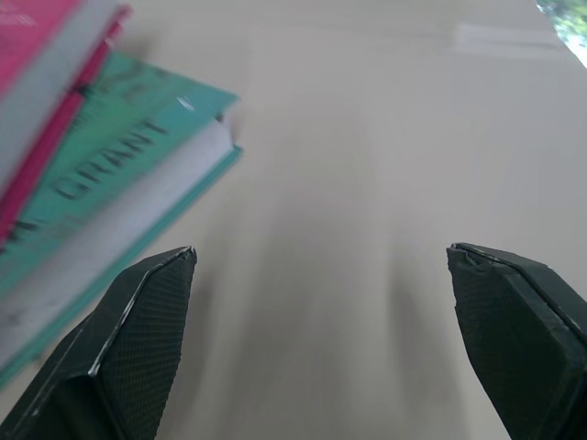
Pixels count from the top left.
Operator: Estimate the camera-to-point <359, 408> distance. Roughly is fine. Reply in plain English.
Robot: In this image, the depth of point <359, 408> is roughly 103 mm.
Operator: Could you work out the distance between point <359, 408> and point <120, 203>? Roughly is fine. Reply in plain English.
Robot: As the crow flies, point <359, 408> to point <120, 203> is 106 mm.
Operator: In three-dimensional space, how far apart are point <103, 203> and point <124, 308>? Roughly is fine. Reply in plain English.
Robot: The distance from point <103, 203> to point <124, 308> is 76 mm.
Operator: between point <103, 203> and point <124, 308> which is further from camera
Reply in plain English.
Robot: Of the pair point <103, 203> and point <124, 308>, the one farther out is point <103, 203>.
